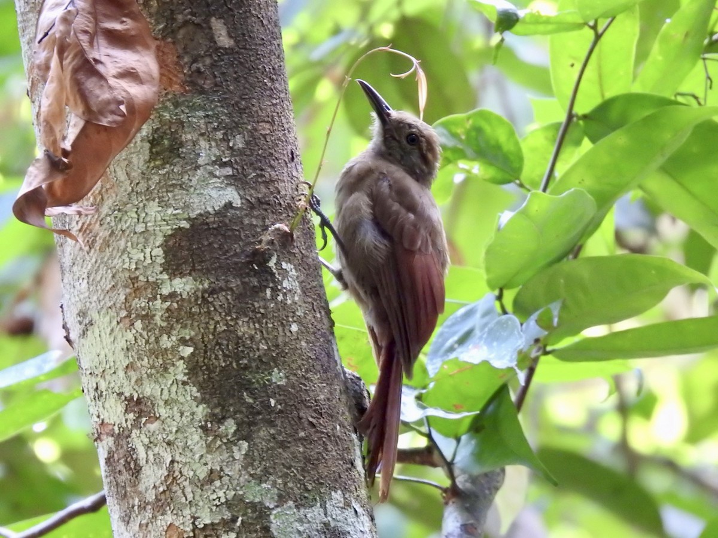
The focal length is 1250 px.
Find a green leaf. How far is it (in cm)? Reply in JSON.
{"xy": [602, 290], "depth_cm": 50.7}
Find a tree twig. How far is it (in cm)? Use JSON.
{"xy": [572, 104], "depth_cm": 54.6}
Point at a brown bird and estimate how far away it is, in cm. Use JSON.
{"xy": [392, 261], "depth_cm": 63.4}
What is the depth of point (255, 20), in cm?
46.0
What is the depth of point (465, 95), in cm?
70.3
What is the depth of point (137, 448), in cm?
41.1
